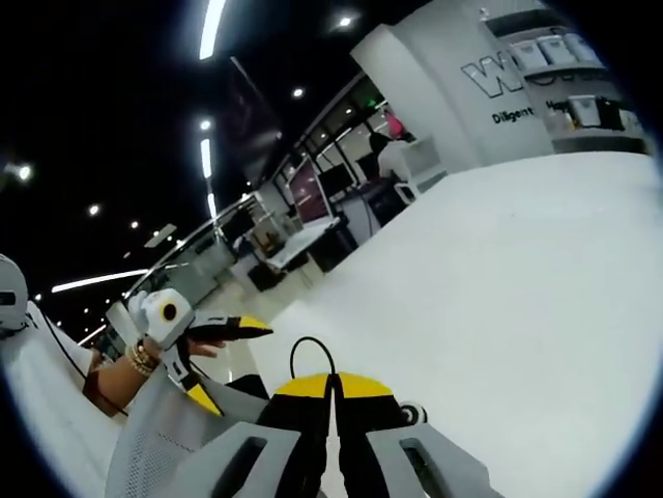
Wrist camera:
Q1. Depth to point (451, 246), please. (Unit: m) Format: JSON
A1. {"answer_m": 0.428}

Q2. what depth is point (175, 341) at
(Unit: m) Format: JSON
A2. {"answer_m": 0.228}

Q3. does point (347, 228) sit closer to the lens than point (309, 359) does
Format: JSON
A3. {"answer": false}

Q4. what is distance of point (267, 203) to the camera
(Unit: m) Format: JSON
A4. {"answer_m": 4.945}

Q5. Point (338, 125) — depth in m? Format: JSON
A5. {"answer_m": 3.538}

